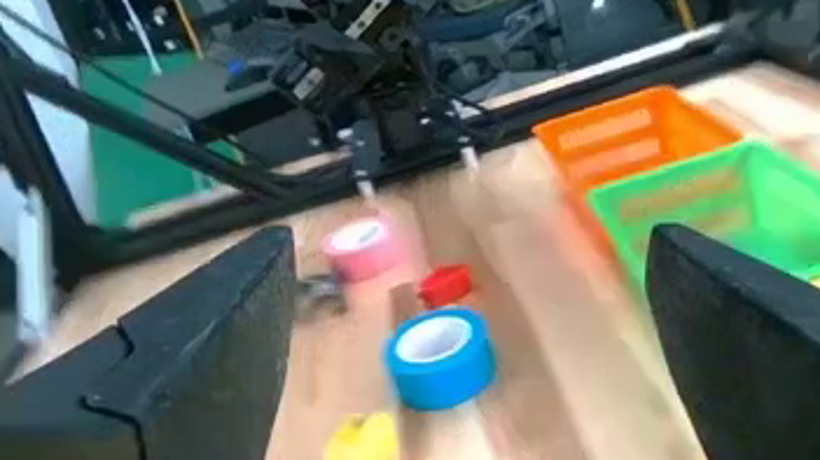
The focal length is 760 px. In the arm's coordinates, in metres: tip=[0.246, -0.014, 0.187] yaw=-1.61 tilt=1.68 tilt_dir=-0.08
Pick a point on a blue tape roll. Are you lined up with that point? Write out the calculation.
Blue tape roll: pixel (440, 360)
Spot straight below the gripper: below the picture
Gap right in the picture ~ -0.054 m
Gap up in the picture ~ 0.263 m
Picture right, in the arm's axes = (cos(yaw), sin(yaw)) = (cos(-1.61), sin(-1.61)) = (-0.039, -0.999)
Picture up, in the arm's axes = (-sin(yaw), cos(yaw)) = (0.999, -0.039)
Move = gap right * picture right + gap up * picture up = -0.054 * (-0.039, -0.999) + 0.263 * (0.999, -0.039) = (0.265, 0.044) m
Target = tip + move = (0.246, -0.014) + (0.265, 0.044) = (0.511, 0.030) m
Distance to move = sqrt(0.265**2 + 0.044**2) = 0.269 m
Lined up (within 0.02 m)? 0.269 >= 0.02, so no
